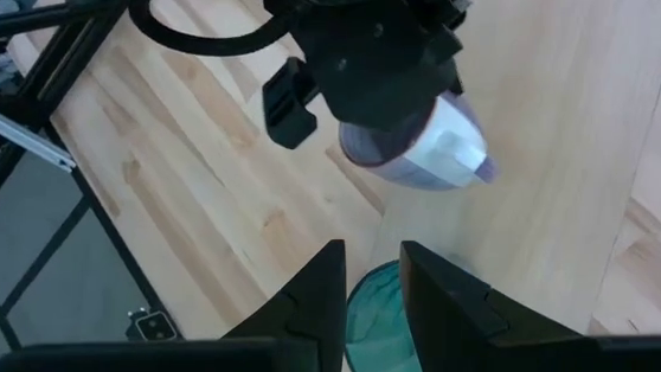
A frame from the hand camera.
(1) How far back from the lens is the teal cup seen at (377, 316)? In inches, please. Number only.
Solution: 9.3
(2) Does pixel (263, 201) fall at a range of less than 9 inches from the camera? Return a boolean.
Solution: False
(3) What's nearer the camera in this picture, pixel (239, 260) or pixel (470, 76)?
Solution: pixel (470, 76)
